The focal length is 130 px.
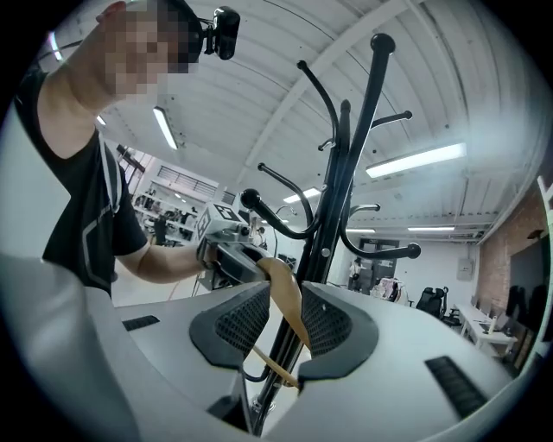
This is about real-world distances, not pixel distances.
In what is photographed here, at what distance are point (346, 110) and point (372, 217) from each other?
14.258 feet

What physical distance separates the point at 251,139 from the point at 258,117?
539 millimetres

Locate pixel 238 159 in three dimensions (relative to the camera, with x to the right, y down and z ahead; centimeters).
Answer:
(-100.0, -140.6, 281.1)

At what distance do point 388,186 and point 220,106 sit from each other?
9.761 feet

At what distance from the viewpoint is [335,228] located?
18.5cm

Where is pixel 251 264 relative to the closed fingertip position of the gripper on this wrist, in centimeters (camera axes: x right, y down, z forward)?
(-3.0, 0.3, 4.8)

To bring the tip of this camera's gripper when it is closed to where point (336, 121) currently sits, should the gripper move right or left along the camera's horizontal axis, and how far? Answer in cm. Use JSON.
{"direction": "right", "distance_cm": 12.3}

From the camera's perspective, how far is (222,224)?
19.2 cm

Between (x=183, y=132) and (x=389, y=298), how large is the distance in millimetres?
5316

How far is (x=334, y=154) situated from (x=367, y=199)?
324.8 cm

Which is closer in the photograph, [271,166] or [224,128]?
[224,128]

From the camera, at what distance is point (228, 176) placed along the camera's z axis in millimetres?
3965

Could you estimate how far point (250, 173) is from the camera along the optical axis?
315.0 cm

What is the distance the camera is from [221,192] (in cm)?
384.5

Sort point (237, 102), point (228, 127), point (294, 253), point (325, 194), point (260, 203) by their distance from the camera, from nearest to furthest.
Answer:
point (260, 203)
point (325, 194)
point (237, 102)
point (228, 127)
point (294, 253)

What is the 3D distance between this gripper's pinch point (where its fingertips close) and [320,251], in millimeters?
103

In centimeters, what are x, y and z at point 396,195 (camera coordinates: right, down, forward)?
(239.6, -49.5, 218.2)

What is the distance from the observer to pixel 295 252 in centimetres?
493.1

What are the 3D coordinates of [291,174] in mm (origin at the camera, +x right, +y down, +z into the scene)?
(229, -1014, 2876)

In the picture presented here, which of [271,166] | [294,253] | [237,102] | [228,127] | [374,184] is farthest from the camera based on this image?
[294,253]

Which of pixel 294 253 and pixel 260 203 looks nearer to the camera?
pixel 260 203

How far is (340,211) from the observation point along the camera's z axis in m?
0.19

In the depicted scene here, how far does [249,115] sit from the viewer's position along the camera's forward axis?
156.3 cm

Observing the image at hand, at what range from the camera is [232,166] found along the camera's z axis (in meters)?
3.23

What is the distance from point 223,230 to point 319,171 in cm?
257.8

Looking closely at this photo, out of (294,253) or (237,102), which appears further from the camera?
(294,253)

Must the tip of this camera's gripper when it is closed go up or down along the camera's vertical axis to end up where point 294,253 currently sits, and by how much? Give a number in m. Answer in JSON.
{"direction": "down", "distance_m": 1.288}
